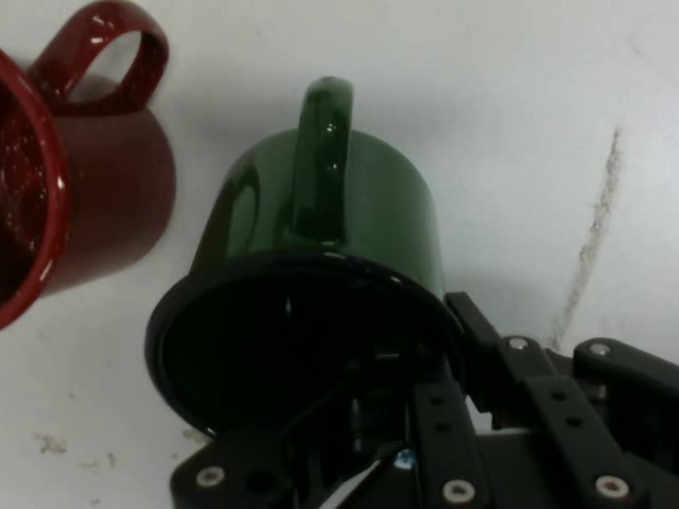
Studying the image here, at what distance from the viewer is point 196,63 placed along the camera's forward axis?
256mm

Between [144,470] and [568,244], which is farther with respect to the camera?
[144,470]

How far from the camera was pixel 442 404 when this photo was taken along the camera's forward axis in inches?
4.68

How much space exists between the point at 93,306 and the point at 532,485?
22.4cm

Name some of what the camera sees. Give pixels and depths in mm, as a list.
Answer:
- green mug (319,223): 152 mm
- red mug (90,203): 199 mm

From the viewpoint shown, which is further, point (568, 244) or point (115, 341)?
point (115, 341)

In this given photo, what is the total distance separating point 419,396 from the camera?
12.3 cm

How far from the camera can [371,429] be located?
146 mm

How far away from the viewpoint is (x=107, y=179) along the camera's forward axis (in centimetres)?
21.1

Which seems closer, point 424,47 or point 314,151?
point 314,151

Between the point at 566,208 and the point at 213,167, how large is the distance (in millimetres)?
138

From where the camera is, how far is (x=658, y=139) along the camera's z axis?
23.1 centimetres

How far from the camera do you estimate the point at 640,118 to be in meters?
0.231

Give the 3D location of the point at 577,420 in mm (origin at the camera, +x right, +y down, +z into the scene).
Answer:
(40, 29, 110)

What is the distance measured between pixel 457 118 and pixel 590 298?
8.4cm

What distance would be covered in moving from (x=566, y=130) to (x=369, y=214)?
107mm

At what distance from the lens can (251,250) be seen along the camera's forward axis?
0.151 metres

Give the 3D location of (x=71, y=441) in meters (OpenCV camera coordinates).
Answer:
(-0.121, 0.085, 0.292)
